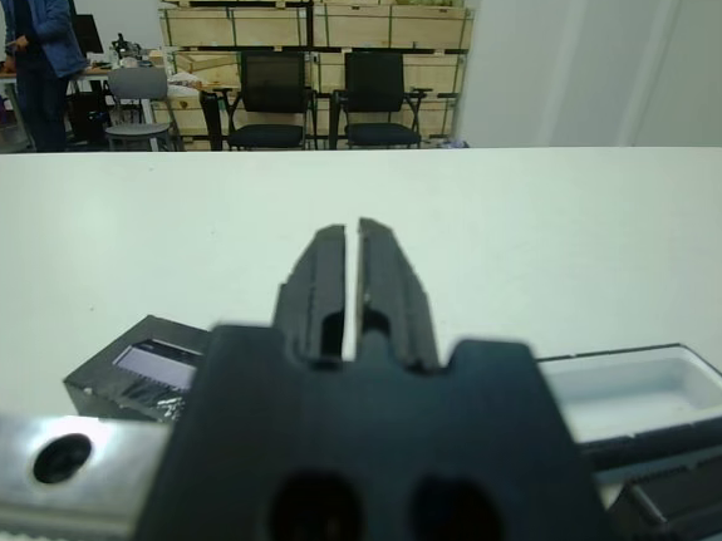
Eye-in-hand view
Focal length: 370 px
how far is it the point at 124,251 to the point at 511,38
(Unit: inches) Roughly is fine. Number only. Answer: 107
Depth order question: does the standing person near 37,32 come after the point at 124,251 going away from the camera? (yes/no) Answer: Yes
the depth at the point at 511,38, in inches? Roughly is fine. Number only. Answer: 92
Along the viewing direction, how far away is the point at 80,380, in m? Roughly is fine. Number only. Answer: 0.17
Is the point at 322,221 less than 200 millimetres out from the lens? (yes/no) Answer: No
